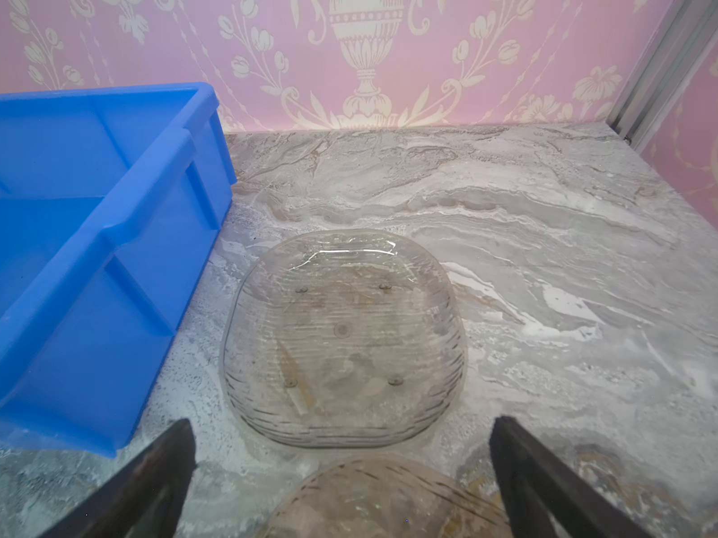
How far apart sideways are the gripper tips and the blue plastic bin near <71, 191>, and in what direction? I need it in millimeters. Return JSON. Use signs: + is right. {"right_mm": -276}
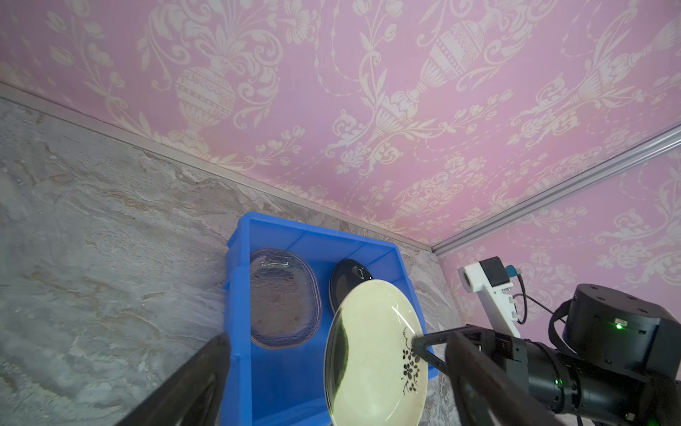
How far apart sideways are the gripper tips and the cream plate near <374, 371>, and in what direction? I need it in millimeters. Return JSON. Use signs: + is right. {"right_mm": 42}
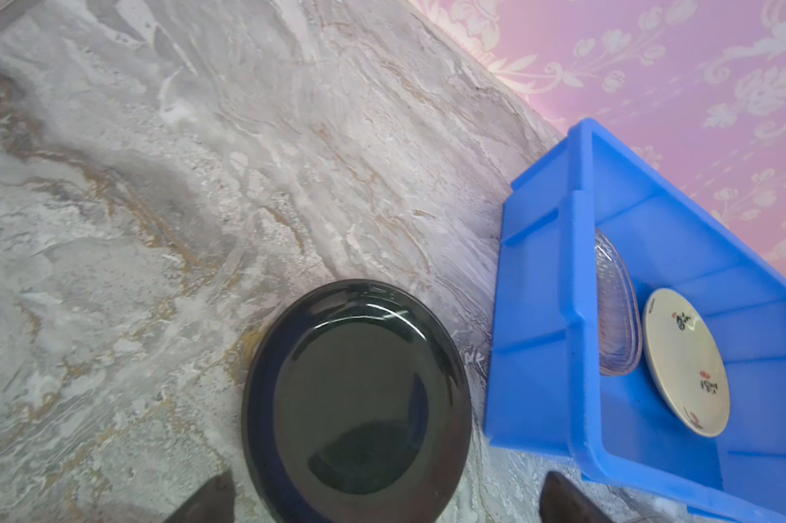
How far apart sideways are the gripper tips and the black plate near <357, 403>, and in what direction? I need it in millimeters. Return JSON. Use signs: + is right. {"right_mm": -17}
